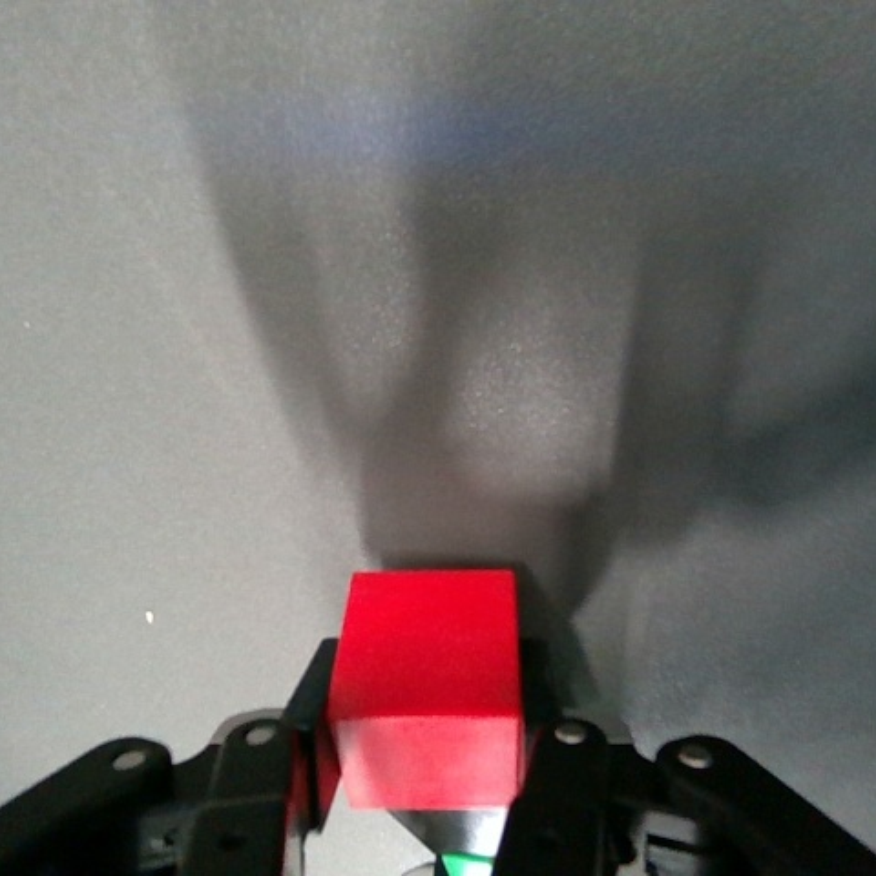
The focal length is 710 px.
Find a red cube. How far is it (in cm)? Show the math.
Pixel: (426, 685)
Edge pixels: (423, 572), (427, 810)
Size in pixels = sqrt((427 - 423)**2 + (810 - 572)**2) = 238 px
Actual size ~ 4.6 cm
Depth = focal length * actual size / size in pixels = 710 * 4.6 / 238 = 13.7 cm
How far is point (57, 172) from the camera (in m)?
0.111
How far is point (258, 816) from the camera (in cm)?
9.1
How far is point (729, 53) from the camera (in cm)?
8.9
